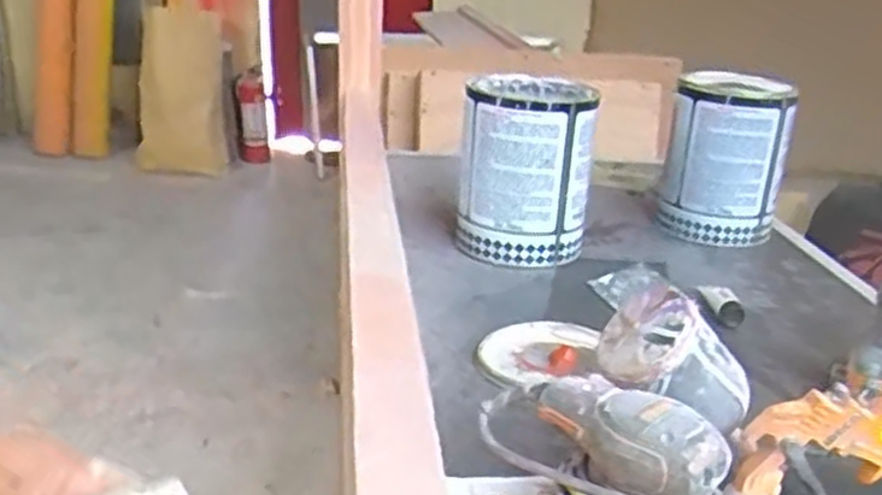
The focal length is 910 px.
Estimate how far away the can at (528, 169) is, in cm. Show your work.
Edge pixels: (527, 74), (527, 268)
True size ~ 24.0 cm
Size in pixels = 268 - 74 = 194 px
Depth = focal length * true size / size in pixels = 910 * 24.0 / 194 = 112.6 cm
